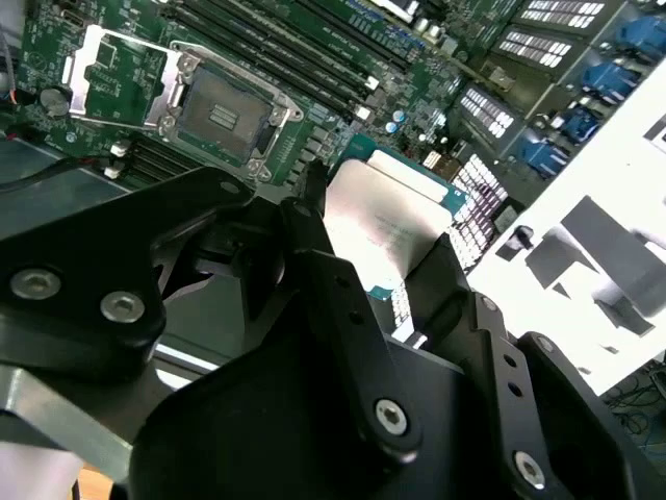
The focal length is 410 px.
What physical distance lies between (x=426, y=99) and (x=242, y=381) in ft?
0.91

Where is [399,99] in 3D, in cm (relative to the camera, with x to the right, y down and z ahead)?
(4.9, -10.8, 29.8)

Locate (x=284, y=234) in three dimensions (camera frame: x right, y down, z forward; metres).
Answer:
(-0.012, -0.003, 0.102)

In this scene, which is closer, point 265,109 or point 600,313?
point 265,109

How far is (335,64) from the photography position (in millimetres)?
285

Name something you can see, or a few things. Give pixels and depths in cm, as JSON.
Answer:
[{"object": "cpu", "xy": [387, 217], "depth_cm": 14.3}]

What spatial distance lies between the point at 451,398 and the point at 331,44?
0.26 m

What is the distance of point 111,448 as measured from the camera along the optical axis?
59 mm

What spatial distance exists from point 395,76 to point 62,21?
22.8cm

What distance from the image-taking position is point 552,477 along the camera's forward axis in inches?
2.66

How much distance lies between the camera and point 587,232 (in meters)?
0.33

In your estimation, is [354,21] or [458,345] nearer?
[458,345]

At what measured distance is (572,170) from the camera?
0.17m

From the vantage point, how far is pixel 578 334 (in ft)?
1.47

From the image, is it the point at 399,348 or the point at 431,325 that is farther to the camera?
the point at 431,325

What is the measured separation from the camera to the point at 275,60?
284 mm

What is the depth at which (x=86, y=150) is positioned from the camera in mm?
321
